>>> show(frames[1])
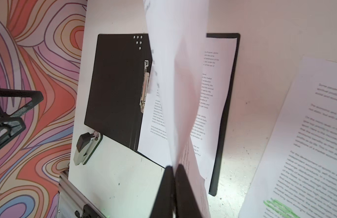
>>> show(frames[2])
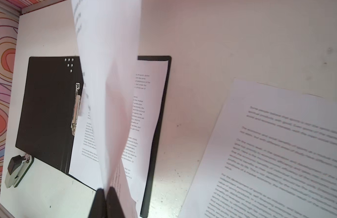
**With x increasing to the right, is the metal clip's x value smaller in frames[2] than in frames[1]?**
Yes

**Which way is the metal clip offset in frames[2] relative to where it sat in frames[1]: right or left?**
Left

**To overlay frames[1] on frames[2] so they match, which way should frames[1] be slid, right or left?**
Left

